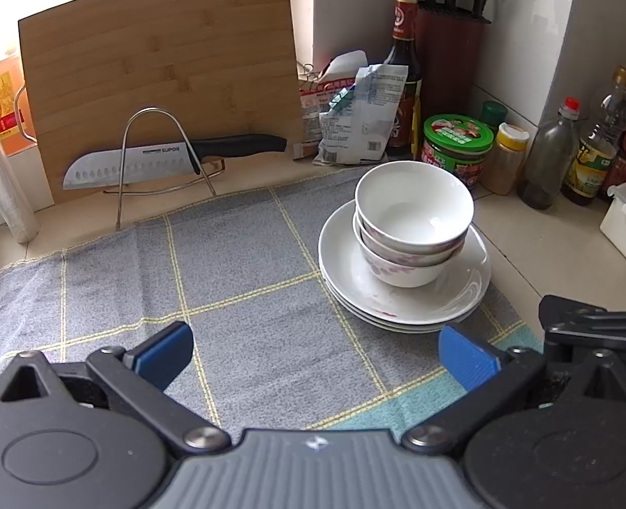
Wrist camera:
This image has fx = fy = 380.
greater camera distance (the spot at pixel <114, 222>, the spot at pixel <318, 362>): the spot at pixel <114, 222>
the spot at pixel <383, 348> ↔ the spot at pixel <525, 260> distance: 23.5 cm
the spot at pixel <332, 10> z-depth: 48.6 cm
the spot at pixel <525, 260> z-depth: 43.7 cm
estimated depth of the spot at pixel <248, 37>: 42.0 cm
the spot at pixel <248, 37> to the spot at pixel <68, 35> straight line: 23.2 cm
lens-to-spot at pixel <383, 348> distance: 35.8 cm
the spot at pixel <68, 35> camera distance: 32.8 cm
